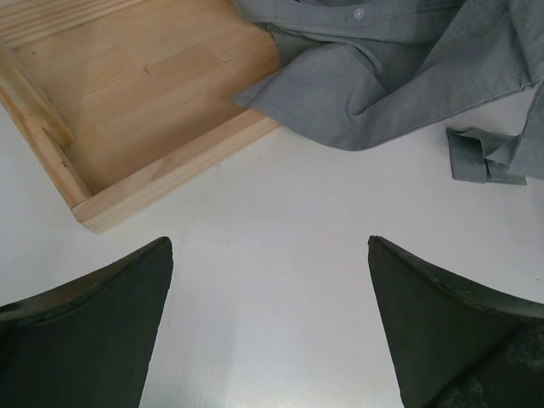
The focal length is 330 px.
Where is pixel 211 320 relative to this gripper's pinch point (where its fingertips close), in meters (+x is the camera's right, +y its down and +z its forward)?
(-0.059, 0.094, 0.170)

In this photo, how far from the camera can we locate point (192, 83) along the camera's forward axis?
14.91 inches

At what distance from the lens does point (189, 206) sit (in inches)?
13.59

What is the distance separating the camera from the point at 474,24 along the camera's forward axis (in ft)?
0.91

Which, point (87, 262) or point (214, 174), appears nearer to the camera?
point (87, 262)

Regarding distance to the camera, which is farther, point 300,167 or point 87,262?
point 300,167

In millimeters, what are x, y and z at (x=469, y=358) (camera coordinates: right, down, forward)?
(43, 34, 73)

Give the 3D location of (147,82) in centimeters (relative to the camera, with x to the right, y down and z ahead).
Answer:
(-14.3, -13.8, 36.9)

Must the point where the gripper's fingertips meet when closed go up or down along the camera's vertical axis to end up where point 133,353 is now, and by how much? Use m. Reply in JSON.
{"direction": "down", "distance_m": 0.030}

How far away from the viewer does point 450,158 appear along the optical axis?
431mm

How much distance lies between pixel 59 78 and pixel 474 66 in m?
0.40

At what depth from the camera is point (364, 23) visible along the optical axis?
36.3 cm

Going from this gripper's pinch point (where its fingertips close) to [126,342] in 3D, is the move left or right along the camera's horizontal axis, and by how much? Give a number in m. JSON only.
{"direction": "left", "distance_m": 0.044}

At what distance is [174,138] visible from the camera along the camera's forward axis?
35.7 cm

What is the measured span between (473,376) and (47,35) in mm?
465

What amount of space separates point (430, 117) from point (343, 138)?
0.09 m

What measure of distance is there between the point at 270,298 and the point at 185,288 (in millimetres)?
85

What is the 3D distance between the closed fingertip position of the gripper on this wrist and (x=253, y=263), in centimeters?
19.9

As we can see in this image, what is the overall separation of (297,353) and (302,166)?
0.20m

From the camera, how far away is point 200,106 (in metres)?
0.37

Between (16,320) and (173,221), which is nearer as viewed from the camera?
(16,320)

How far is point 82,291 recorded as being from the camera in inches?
3.43

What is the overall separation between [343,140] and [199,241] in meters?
0.18

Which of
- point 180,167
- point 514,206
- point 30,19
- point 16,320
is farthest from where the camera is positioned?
point 514,206

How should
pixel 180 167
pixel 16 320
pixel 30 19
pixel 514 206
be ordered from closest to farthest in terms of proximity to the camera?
pixel 16 320 < pixel 180 167 < pixel 30 19 < pixel 514 206

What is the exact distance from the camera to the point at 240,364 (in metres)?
0.31

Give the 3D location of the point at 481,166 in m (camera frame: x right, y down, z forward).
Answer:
(0.275, -0.051, 0.435)
